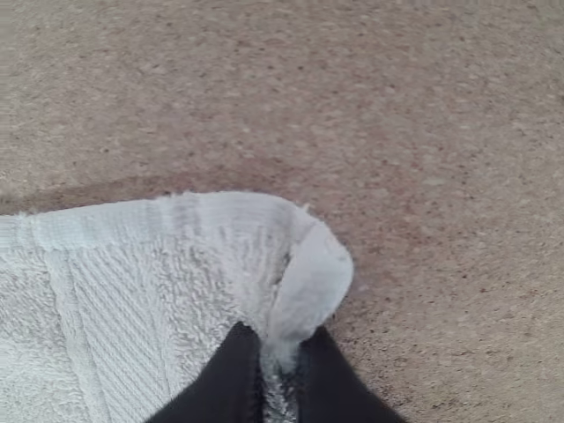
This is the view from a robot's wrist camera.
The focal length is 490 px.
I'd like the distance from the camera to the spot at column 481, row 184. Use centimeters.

Looks like 9.7 cm.

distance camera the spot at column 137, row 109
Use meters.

Around 0.096 m.

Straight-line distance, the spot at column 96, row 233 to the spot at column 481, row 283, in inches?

roughly 3.4 in

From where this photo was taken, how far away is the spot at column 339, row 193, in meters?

Approximately 0.098 m.

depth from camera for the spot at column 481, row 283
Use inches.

That's 4.0 in.

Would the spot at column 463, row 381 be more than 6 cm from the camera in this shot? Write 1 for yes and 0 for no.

1

